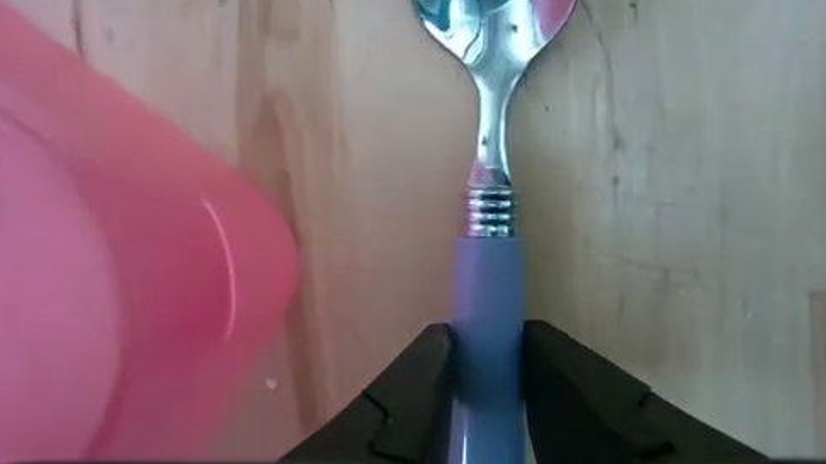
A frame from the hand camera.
In this camera frame, is the pink bin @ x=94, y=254 above or below where the gripper is pointing, i.e. should it move up or down? Answer: up
In this wrist-cam shot, is the pink bin right of the fingers? Answer: No.
